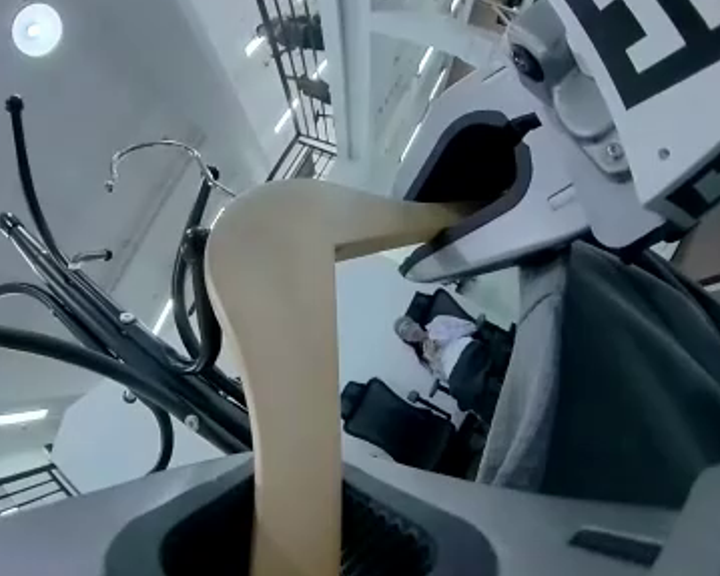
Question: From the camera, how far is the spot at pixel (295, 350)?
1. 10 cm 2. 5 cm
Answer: 1.

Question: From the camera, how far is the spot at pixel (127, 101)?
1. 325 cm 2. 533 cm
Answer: 1.

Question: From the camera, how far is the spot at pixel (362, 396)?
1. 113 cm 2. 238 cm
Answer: 2.

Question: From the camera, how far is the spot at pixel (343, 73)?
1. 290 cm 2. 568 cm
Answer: 1.

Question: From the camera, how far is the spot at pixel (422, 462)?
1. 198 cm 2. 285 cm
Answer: 1.

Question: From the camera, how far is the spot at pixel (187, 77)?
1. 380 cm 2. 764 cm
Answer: 1.

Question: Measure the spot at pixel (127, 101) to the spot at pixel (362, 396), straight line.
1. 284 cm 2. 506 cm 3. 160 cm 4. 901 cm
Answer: 2.

